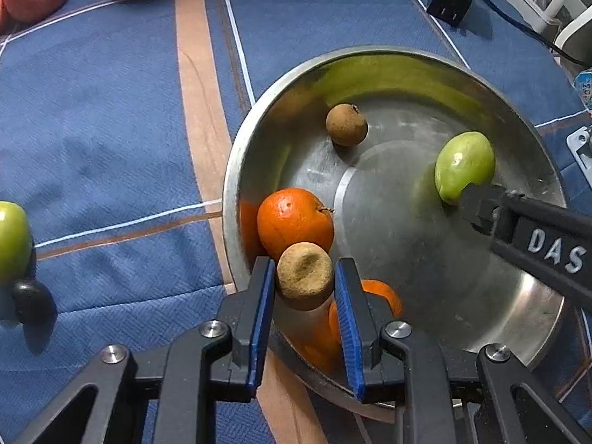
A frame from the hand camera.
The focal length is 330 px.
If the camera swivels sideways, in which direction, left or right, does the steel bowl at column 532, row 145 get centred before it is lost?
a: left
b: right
b: right

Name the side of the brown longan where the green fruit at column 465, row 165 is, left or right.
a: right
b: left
a: right

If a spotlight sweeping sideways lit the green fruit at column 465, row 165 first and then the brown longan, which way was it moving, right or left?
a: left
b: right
a: left

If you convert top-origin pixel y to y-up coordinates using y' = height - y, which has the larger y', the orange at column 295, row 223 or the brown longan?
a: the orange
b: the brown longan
b: the brown longan

